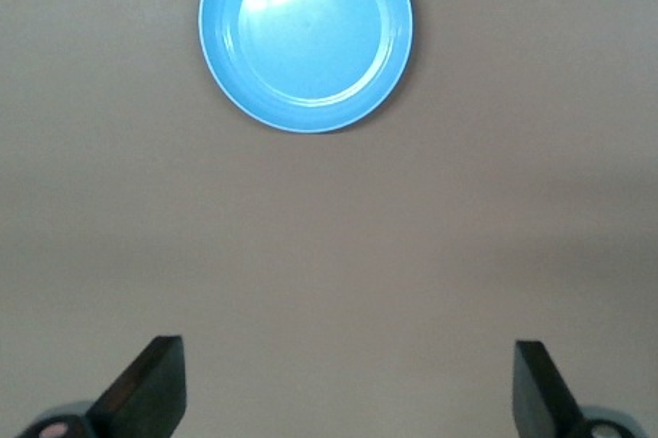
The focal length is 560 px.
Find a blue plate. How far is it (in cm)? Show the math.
Position in the image: (305, 20)
Edge pixels: (200, 23), (411, 23)
Apparent span = 411 − 200 = 211 px
True span ≈ 19.7 cm
Depth = focal length × true span ÷ apparent span = 560 × 19.7 ÷ 211 = 52.3 cm
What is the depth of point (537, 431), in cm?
12.4
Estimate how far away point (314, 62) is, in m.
0.536
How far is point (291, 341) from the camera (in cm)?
59.5
